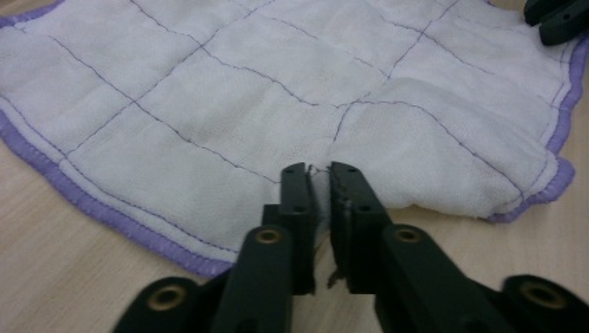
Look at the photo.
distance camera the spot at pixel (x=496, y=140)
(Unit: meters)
0.113 m
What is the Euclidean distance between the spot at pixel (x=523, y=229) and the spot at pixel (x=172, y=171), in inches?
5.8 in
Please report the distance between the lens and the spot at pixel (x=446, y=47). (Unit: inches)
7.0 in
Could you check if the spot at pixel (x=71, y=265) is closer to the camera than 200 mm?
yep
